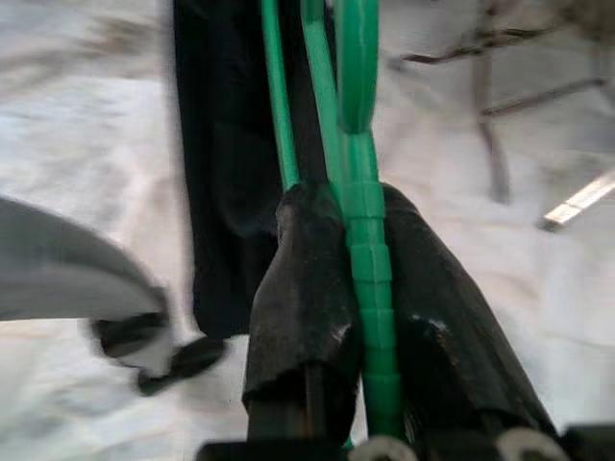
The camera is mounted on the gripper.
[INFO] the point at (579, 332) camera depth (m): 0.823
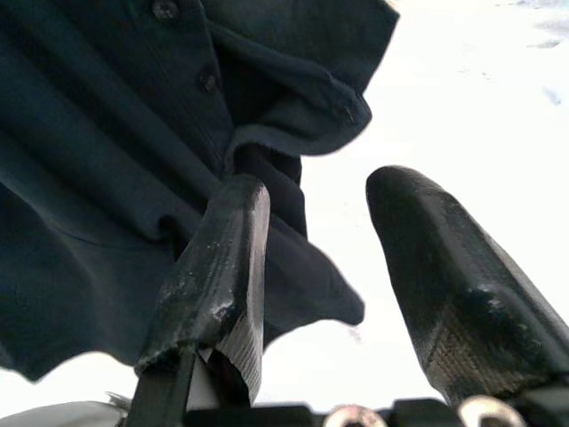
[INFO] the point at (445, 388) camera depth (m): 0.065
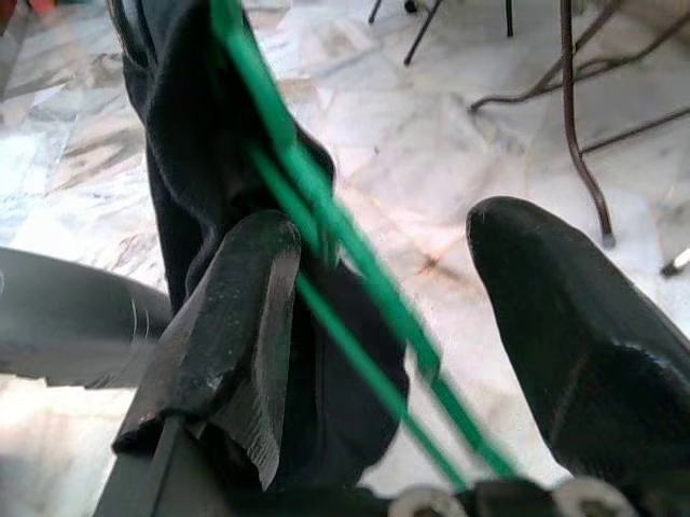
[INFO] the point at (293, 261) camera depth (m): 0.085
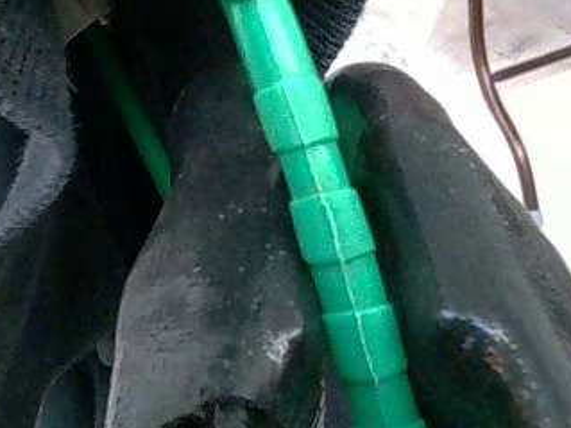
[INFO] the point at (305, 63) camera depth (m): 0.063
